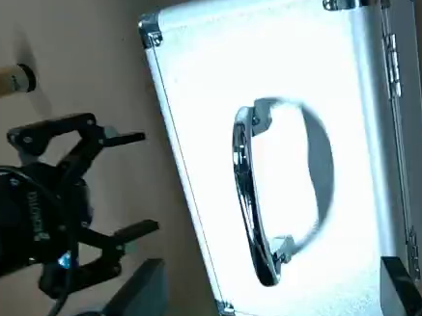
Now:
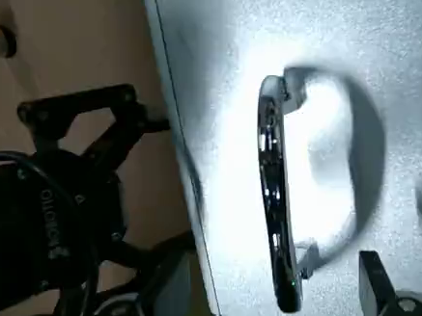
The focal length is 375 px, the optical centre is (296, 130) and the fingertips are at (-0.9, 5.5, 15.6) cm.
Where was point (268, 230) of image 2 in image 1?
[245, 227]
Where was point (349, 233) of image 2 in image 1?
[315, 225]
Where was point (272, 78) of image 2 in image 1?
[244, 108]
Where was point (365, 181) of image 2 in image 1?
[322, 185]
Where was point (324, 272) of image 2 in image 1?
[300, 256]
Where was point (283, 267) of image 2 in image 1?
[259, 253]
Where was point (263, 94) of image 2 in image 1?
[236, 121]
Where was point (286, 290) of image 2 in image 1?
[263, 270]
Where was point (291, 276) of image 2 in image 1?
[265, 259]
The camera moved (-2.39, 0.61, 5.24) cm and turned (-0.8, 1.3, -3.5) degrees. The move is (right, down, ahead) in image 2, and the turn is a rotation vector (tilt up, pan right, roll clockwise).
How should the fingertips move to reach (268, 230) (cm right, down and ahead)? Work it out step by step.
Match in image 1: (245, 227)
Lens distortion: small
Without the rotation = (245, 227) rotated by (0.8, -1.3, 3.5) degrees = (231, 218)
Shift in x = 231 - 268 = -37 px
Pixels from centre = 231 - 296 = -65 px
Depth = (focal length × move right - pixels from centre × move ahead) / shift = (375 × (-2.39) - (-65) × 5.24) / (-37) = (-896.25 - (-340.6)) / (-37) = -555.65 / (-37) = 15.0 cm
Right of the camera = (x - centre x) × depth / focal length = (268 - 296) × 15.0 / 375 = -1.1 cm
Down from the camera = (y - centre y) × depth / focal length = (230 - 130) × 15.0 / 375 = 4.0 cm
From the fingertips = (right, down, depth) - fingertips = (-1.1, 4.0, 15.0) - (-0.9, 5.5, 15.6) = (-0.2, -1.5, -0.6) cm
Between the fingers? maybe
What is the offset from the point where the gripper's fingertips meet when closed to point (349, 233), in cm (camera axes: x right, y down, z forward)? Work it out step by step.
Match in image 1: (315, 225)
Lens distortion: small
Without the rotation = (315, 225) rotated by (0.8, -1.3, 3.5) degrees = (301, 220)
Shift in x = 301 - 349 = -48 px
Pixels from centre = 301 - 296 = 5 px
Depth = (focal length × move right - pixels from centre × move ahead) / shift = (375 × (-2.39) - 5 × 5.24) / (-48) = (-896.25 - 26.2) / (-48) = -922.45 / (-48) = 19.2 cm
Right of the camera = (x - centre x) × depth / focal length = (349 - 296) × 19.2 / 375 = 2.7 cm
Down from the camera = (y - centre y) × depth / focal length = (233 - 130) × 19.2 / 375 = 5.3 cm
From the fingertips = (right, down, depth) - fingertips = (2.7, 5.3, 19.2) - (-0.9, 5.5, 15.6) = (3.6, -0.2, 3.6) cm
Between the fingers? no
